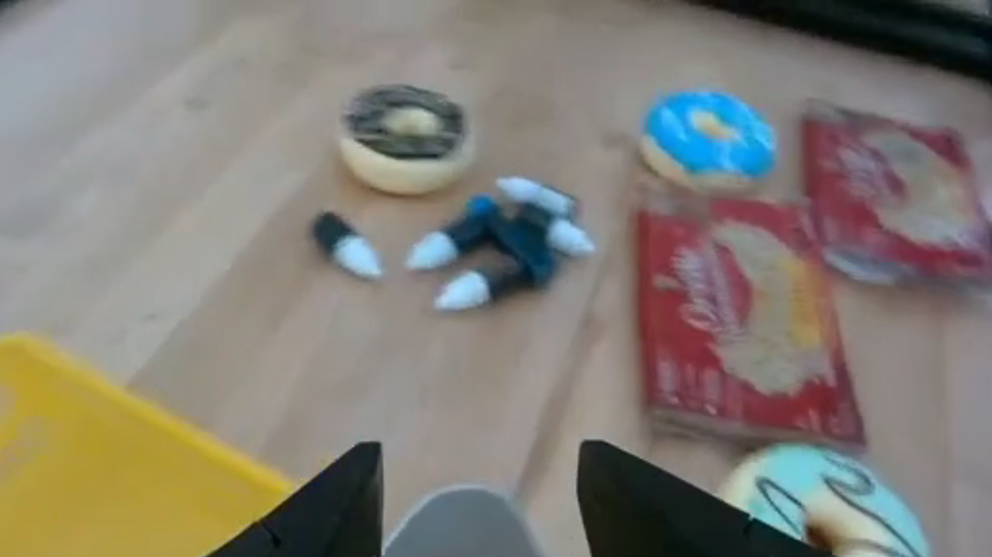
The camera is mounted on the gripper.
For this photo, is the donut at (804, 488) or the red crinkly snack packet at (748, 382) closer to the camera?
The donut
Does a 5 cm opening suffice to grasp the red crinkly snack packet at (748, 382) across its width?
No
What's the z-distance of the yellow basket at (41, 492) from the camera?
About 26.3 cm
